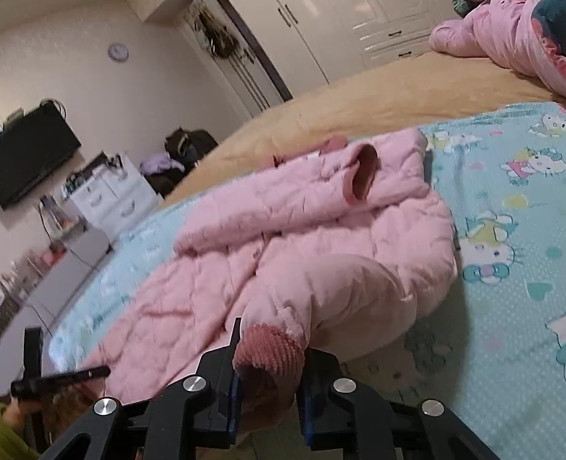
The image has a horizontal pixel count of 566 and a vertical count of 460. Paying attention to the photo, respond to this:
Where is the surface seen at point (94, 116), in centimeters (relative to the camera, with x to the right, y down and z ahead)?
(-156.8, -100.5, 196.1)

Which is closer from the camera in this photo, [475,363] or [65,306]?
[475,363]

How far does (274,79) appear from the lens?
2.789 metres

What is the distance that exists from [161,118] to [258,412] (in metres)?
3.012

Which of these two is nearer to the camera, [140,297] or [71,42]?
[140,297]

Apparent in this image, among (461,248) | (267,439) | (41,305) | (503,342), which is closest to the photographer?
(503,342)

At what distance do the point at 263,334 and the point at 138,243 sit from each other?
1.001 metres

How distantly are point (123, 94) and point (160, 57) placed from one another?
812 millimetres

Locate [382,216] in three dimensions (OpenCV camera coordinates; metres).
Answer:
(0.130, -0.019, 0.365)

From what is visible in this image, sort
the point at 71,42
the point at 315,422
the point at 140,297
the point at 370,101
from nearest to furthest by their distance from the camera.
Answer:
1. the point at 315,422
2. the point at 140,297
3. the point at 370,101
4. the point at 71,42

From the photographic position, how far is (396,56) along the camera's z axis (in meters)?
2.157

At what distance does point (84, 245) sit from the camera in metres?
1.439

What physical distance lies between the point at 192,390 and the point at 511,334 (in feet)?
0.820

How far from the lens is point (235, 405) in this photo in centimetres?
6.8

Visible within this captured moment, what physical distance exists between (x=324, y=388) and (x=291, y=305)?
0.096 feet

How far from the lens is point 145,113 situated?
95.81 inches

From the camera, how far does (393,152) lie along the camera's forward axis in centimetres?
44.0

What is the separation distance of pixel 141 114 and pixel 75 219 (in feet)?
4.358

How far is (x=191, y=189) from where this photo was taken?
115.4cm

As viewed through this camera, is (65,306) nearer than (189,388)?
No

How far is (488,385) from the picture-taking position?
16.0 cm

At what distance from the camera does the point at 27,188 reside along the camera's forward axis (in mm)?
1359

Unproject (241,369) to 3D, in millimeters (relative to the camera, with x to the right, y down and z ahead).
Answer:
(-12, 42, 80)
